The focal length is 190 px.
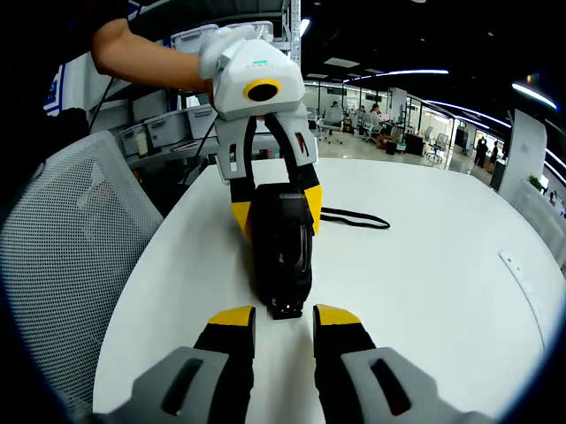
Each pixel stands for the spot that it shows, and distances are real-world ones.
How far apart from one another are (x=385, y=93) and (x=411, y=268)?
6672 mm

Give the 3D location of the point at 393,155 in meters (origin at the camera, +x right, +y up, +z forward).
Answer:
(2.401, 1.390, 3.501)

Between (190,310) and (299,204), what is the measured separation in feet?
0.438

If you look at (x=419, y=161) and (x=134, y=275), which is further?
(x=419, y=161)

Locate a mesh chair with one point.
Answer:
[62,283]

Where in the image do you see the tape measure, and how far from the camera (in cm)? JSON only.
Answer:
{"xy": [281, 239], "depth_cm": 12.7}

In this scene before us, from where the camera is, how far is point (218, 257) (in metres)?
0.196

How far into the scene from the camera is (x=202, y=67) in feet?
0.334

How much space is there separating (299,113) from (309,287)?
0.159 m

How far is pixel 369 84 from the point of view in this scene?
448.5 centimetres

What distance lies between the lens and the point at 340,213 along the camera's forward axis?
0.825 ft

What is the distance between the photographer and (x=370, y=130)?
3.992 m

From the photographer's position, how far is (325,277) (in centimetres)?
17.3

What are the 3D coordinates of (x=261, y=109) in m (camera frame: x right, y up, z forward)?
(-0.021, 0.095, 0.141)

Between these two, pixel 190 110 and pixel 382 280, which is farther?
pixel 190 110

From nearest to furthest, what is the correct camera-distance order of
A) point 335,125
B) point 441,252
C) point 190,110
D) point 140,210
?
1. point 441,252
2. point 140,210
3. point 190,110
4. point 335,125

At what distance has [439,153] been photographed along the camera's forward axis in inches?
144.47

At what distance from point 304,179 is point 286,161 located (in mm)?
27

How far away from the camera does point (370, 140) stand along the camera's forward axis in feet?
14.561
